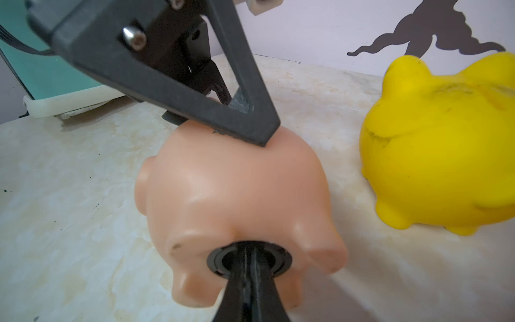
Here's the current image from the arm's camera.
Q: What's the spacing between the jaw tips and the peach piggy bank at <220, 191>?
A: 1.7 in
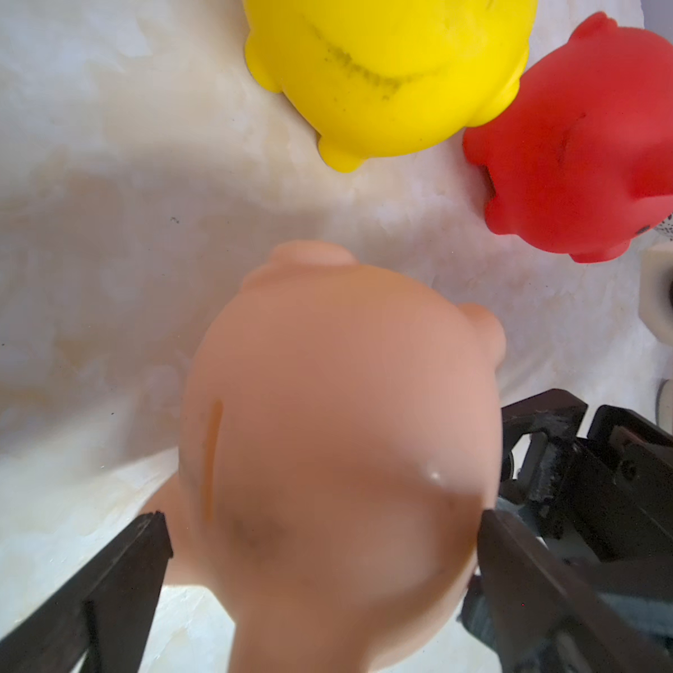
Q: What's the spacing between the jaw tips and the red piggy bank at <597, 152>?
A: 8.5 in
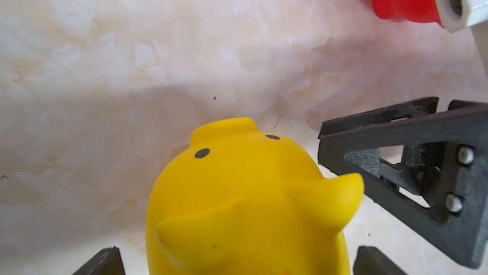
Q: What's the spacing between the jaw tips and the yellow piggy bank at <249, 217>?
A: 0.9 in
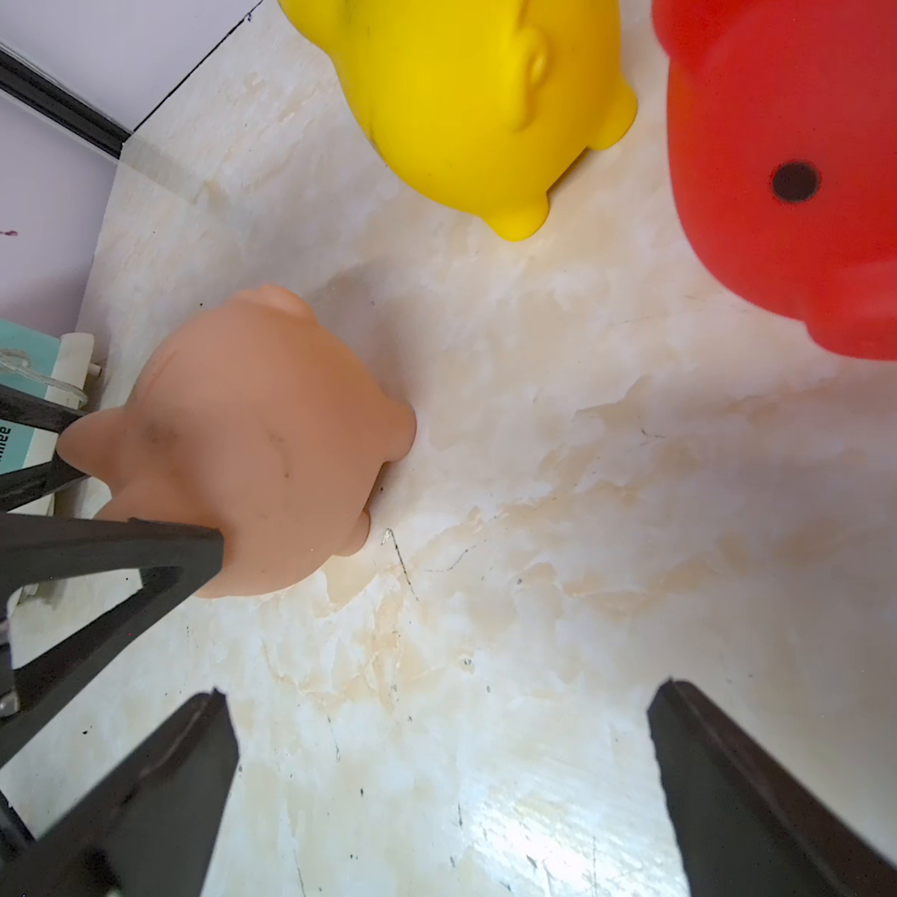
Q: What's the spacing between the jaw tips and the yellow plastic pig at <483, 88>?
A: 6.5 in
